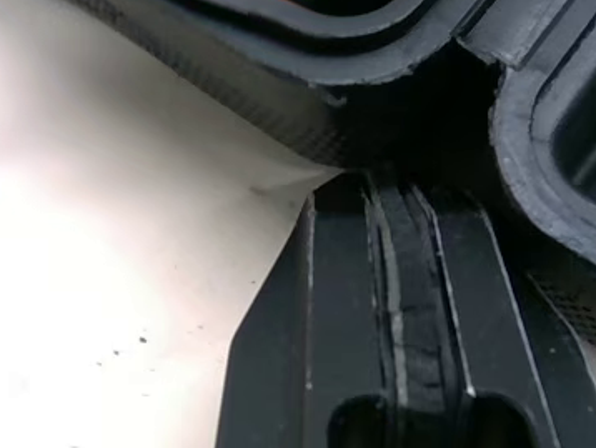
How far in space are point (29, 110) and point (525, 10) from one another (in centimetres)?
8.5

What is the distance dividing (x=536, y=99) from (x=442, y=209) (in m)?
0.02

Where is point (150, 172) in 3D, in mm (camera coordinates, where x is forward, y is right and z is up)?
(108, -24, 8)

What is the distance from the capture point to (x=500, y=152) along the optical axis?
0.07 m

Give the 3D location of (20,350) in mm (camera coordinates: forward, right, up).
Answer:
(102, -41, -19)

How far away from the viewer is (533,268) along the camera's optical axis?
2.70 inches

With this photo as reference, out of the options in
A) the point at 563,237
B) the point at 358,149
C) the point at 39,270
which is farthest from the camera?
the point at 39,270

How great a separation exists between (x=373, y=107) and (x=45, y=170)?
0.208ft

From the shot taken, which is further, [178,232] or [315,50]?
[178,232]

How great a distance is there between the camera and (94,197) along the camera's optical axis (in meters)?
0.11

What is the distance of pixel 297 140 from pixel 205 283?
1.00 inches

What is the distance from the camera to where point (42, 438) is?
0.315 feet

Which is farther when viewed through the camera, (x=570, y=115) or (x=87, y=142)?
(x=87, y=142)

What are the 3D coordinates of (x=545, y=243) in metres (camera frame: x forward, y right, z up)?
(0.063, 0.025, -0.002)

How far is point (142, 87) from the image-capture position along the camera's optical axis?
115 mm

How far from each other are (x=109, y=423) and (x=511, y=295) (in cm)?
6.2

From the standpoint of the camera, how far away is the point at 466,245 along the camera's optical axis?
0.07 m

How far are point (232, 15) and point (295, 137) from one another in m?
0.02

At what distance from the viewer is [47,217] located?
4.31 inches

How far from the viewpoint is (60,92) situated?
11.7 cm

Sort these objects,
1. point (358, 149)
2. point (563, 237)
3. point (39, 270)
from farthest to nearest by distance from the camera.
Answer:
point (39, 270)
point (358, 149)
point (563, 237)

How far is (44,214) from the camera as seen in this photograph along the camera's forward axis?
0.11m

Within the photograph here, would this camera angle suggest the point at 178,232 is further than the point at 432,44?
Yes
